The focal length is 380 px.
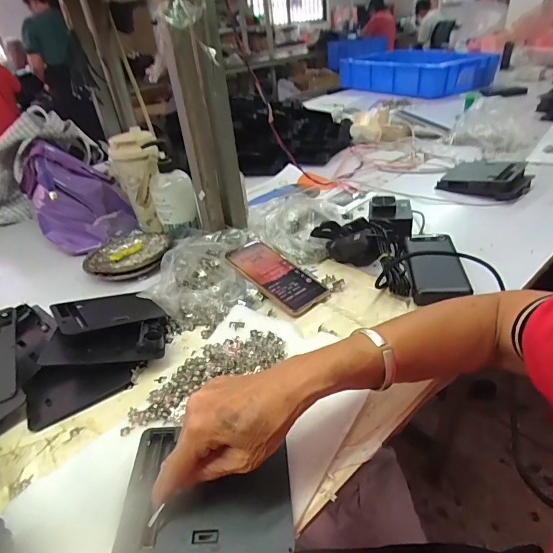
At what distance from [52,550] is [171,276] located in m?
0.324

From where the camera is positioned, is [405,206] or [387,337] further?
[405,206]

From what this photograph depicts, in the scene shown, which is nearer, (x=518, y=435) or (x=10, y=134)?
(x=10, y=134)

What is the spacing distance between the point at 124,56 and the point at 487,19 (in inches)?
83.82

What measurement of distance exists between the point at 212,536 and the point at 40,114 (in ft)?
2.618

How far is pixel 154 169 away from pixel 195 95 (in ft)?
0.569

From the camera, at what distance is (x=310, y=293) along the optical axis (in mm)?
528

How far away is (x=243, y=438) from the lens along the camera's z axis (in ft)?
0.897

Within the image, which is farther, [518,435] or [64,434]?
[518,435]

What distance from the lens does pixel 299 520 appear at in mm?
307

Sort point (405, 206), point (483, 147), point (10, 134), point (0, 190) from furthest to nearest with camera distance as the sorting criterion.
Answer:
point (483, 147)
point (0, 190)
point (10, 134)
point (405, 206)

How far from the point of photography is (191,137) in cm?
55.9

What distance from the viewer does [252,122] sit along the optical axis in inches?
38.70

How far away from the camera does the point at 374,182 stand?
2.840 ft

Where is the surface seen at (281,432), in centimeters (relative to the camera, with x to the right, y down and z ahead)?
(0.4, 11.8, 28.4)

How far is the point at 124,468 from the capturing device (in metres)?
0.331

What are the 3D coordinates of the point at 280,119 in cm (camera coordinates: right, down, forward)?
(1.2, -43.8, 105.5)

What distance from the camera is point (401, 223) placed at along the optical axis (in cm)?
62.0

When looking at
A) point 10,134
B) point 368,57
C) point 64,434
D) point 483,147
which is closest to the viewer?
point 64,434

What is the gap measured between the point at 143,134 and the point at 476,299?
0.605 meters

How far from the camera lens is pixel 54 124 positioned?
29.98 inches

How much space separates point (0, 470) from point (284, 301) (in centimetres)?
35.3

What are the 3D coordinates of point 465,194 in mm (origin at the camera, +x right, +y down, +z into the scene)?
(376, -163, 750)
